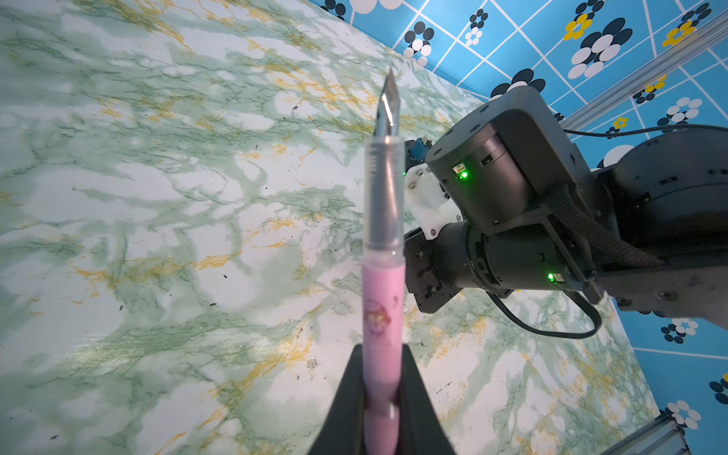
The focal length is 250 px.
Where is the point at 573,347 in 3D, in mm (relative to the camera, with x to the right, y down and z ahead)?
(349, 233, 461)

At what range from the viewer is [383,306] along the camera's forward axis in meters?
0.067

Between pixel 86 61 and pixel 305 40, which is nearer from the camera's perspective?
pixel 86 61

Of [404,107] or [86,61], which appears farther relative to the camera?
[404,107]

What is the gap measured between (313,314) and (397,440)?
0.661 ft

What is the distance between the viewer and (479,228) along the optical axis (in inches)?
6.58

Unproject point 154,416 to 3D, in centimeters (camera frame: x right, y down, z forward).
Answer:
(-15.7, 13.4, 17.8)

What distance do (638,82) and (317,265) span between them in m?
0.938

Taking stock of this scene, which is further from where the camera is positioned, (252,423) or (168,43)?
(168,43)

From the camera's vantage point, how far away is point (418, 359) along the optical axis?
0.974ft

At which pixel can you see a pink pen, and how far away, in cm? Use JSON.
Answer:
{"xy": [382, 299], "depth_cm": 6.7}

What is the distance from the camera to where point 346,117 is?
39.5cm

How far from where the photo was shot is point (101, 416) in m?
0.167

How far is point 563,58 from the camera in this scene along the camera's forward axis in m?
0.646

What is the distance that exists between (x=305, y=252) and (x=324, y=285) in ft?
0.129

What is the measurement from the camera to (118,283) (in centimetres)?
19.4

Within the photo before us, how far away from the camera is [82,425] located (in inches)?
6.38

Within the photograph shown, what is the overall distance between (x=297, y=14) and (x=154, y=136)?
314mm
